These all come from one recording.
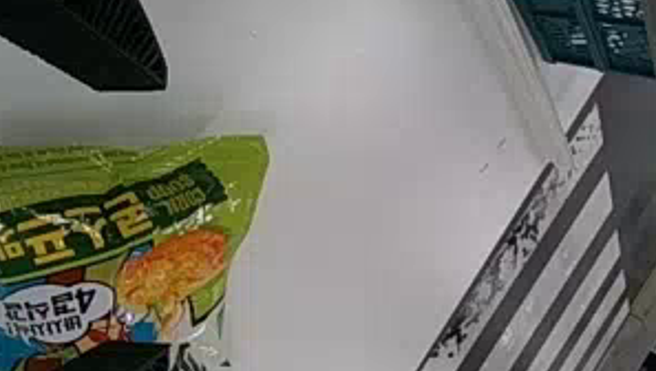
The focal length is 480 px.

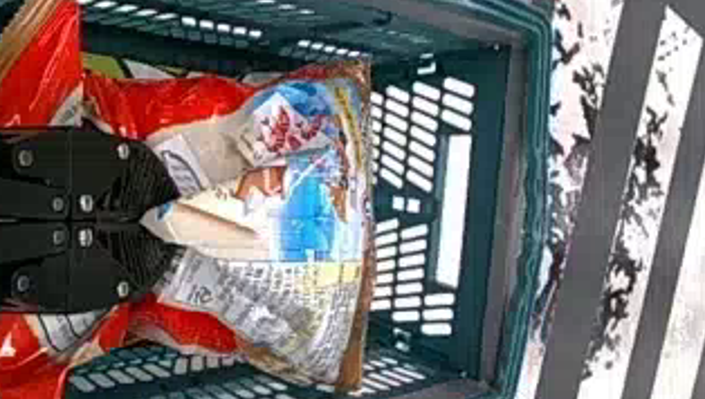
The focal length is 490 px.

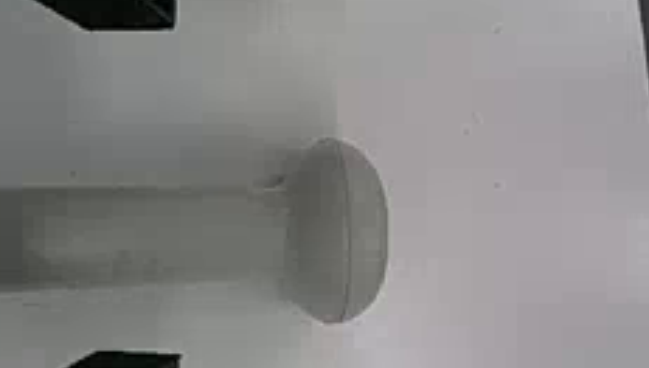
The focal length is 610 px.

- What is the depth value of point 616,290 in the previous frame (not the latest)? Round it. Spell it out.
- Two hundred seventeen centimetres.
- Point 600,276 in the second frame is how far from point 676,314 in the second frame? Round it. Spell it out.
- Eighty-five centimetres.
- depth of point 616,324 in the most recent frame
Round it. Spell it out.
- Forty-two centimetres.
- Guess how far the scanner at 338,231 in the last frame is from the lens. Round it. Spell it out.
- Twenty-one centimetres.
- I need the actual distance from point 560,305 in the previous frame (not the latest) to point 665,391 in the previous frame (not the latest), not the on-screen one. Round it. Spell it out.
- One hundred twenty-six centimetres.
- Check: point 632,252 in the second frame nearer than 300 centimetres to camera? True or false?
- True.
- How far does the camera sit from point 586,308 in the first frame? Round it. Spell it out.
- Four hundred three centimetres.
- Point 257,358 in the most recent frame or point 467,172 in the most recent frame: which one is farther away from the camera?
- Point 467,172 in the most recent frame.
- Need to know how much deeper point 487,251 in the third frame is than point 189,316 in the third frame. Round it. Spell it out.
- Ten centimetres.
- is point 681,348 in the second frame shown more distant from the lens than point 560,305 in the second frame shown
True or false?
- True.
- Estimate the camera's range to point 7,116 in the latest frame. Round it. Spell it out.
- Twenty-two centimetres.
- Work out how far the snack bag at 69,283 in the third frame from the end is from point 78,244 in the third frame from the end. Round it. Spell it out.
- Two centimetres.
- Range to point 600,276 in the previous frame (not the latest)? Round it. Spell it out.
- Two hundred nine centimetres.
